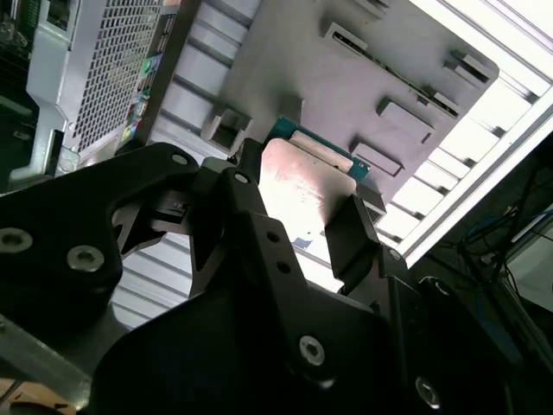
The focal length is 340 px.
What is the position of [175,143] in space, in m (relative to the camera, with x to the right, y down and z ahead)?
(-0.109, -0.067, 0.376)

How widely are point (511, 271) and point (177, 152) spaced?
1504mm

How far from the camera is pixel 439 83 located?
12.47 inches

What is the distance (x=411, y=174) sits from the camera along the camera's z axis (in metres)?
0.365

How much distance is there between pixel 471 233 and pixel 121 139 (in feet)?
4.426

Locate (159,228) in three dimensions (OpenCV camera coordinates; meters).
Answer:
(-0.036, 0.008, 0.108)

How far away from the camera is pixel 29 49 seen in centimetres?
31.6

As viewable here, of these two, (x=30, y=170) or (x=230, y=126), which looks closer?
(x=30, y=170)

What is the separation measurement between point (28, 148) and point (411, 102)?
358 millimetres

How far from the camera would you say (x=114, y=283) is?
65mm

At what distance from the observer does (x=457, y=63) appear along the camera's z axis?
29.3 centimetres

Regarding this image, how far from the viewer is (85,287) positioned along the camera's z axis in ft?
0.198

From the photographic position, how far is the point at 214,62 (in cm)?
32.8

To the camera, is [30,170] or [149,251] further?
[149,251]

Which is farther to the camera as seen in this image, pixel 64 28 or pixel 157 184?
pixel 64 28

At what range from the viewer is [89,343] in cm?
6.1

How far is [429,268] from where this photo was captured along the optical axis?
1402 mm

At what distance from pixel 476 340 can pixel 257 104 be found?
0.292m

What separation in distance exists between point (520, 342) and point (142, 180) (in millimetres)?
1181

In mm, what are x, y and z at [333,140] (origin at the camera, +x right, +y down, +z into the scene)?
(59, -66, 353)

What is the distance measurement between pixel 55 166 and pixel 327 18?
247 mm

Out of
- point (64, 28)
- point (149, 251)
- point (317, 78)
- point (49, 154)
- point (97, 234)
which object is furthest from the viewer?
point (149, 251)

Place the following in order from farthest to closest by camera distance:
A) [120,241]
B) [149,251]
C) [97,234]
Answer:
1. [149,251]
2. [120,241]
3. [97,234]
